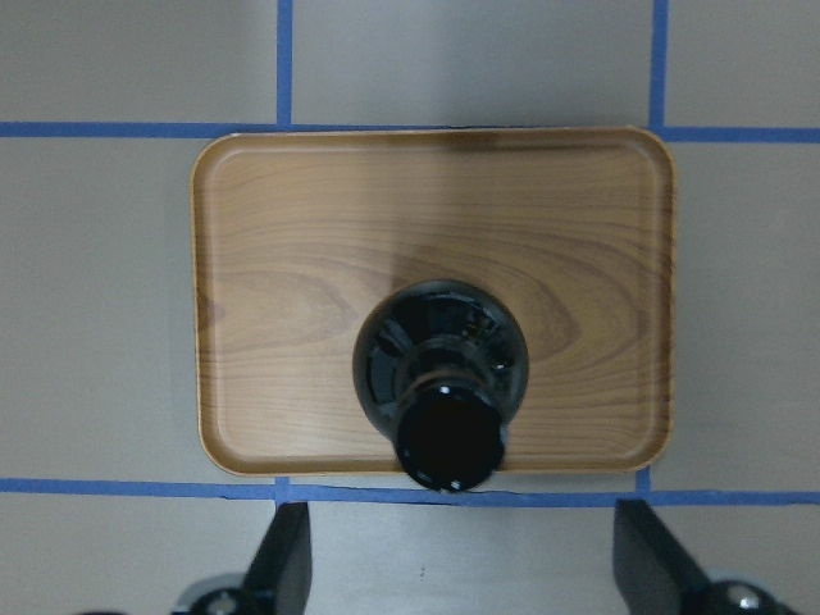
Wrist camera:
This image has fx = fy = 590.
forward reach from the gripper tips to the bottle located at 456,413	2 cm
